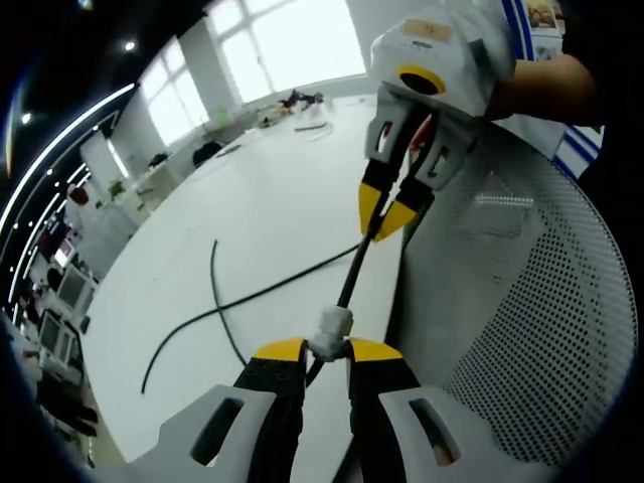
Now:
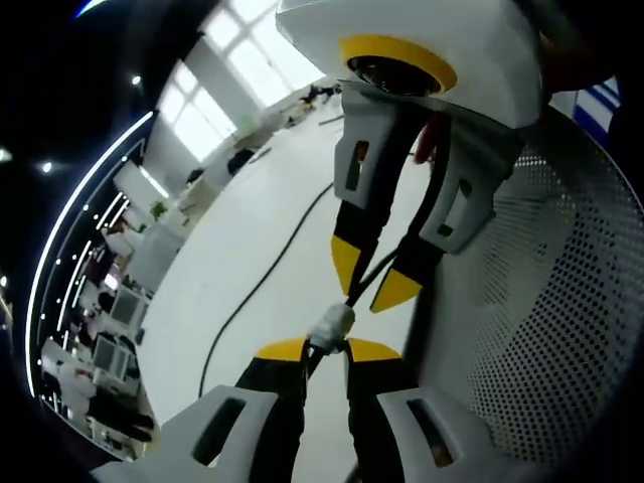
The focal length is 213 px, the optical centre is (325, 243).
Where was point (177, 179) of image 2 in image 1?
[141, 160]
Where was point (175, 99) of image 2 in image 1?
[158, 76]
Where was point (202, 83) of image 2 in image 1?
[189, 65]
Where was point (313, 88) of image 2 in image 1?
[295, 92]
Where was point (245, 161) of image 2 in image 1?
[211, 154]
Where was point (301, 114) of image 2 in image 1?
[277, 116]
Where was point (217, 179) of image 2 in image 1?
[179, 168]
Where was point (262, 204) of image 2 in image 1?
[225, 200]
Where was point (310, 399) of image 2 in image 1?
hidden
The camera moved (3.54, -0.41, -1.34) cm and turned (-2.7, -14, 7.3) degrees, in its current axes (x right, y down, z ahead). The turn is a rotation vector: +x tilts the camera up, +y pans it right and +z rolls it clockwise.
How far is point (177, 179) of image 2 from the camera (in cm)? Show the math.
In image 1: (141, 160)
Lens distortion: too large to triangulate
Depth by eye ≈ 394.2 cm
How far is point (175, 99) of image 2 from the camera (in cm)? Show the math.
In image 1: (158, 76)
Lens distortion: too large to triangulate
Depth by eye ≈ 224.7 cm
